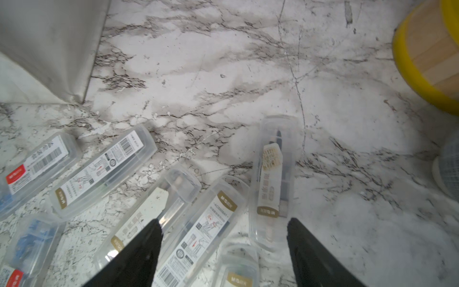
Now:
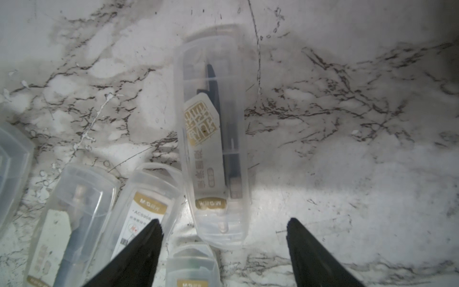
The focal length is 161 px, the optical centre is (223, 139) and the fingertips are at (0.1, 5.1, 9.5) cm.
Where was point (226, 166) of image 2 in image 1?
[281, 190]
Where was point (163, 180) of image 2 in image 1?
[236, 190]
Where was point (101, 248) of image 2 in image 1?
[181, 226]
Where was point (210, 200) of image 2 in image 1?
[268, 209]
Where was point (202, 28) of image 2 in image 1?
[276, 113]
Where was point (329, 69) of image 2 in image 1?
[344, 151]
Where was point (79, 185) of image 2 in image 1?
[179, 177]
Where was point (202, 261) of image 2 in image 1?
[249, 263]
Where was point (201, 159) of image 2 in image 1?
[267, 180]
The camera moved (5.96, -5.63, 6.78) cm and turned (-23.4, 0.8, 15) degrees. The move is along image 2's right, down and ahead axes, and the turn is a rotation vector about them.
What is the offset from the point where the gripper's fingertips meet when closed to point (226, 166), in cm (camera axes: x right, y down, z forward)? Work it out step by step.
Match in image 1: (281, 190)
Lens distortion: small
Corrected for the turn = (281, 190) rotated by (23.4, -0.8, -15) degrees = (279, 107)
Disparity in y = 107 − 166 = -59 px
Pixels from centre = 107 − 139 = -32 px
Depth = (focal length × move down − pixels from centre × move ahead) ÷ disparity = (161 × (-5.63) − (-32) × 6.78) ÷ (-59) = (-906.43 − (-216.96)) ÷ (-59) = -689.47 ÷ (-59) = 11.7 cm
Right of the camera = (x − centre x) × depth ÷ focal length = (226 − 223) × 11.7 ÷ 161 = 0.2 cm
Down from the camera = (y − centre y) × depth ÷ focal length = (166 − 139) × 11.7 ÷ 161 = 2.0 cm
From the fingertips = (right, down, depth) − fingertips = (0.2, 2.0, 11.7) − (0.1, 5.1, 9.5) = (0.1, -3.1, 2.2) cm
If I closed now, would that point be between the fingertips? no
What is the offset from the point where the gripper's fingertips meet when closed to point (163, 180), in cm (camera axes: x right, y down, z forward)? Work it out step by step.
Match in image 1: (236, 190)
Lens distortion: small
Corrected for the turn = (236, 190) rotated by (23.4, -0.8, -15) degrees = (237, 119)
Disparity in x = 237 − 163 = 74 px
Pixels from centre = 237 − 223 = 14 px
Depth = (focal length × move right − pixels from centre × move ahead) ÷ disparity = (161 × 5.96 − 14 × 6.78) ÷ 74 = (959.56 − 94.92) ÷ 74 = 864.64 ÷ 74 = 11.7 cm
Right of the camera ≈ -4.4 cm
Down from the camera ≈ 2.8 cm
From the fingertips = (right, down, depth) − fingertips = (-4.4, 2.8, 11.7) − (0.1, 5.1, 9.5) = (-4.5, -2.3, 2.2) cm
If I closed now, would that point be between the fingertips? no
